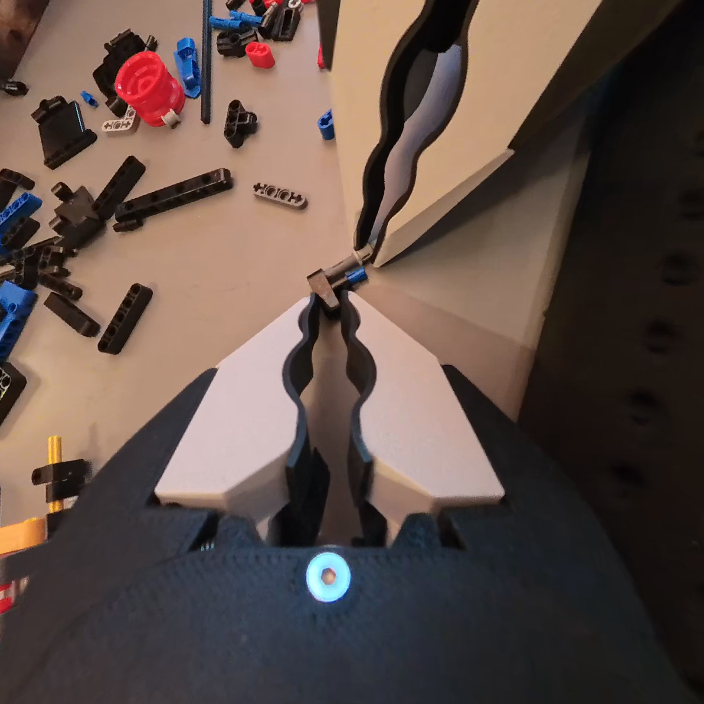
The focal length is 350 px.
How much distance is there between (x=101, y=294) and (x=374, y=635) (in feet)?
0.69

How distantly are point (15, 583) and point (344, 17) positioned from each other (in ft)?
0.66

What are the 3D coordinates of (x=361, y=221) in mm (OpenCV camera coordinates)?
(3, -51, 132)

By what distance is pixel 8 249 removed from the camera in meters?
0.20

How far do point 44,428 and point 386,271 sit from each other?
195 millimetres

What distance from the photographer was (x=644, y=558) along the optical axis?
0.10 meters

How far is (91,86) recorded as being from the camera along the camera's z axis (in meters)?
0.21

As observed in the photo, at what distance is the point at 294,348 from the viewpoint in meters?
0.10

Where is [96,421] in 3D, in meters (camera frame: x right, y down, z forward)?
(-0.130, 0.035, 0.171)

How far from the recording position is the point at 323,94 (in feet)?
0.57

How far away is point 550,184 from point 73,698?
0.19m

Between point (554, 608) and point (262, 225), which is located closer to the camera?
point (554, 608)

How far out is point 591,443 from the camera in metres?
0.11

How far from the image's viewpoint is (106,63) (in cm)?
20.2

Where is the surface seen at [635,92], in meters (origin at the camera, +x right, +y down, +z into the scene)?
(0.101, -0.094, 0.127)

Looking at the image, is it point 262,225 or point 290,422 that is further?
point 262,225

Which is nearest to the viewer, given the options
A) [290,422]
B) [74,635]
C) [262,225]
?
[74,635]

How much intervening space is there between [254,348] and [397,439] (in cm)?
4.9

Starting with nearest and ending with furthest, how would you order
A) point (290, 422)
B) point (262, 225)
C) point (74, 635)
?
point (74, 635) → point (290, 422) → point (262, 225)

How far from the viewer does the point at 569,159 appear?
143mm

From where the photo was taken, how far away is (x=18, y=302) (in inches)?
7.31
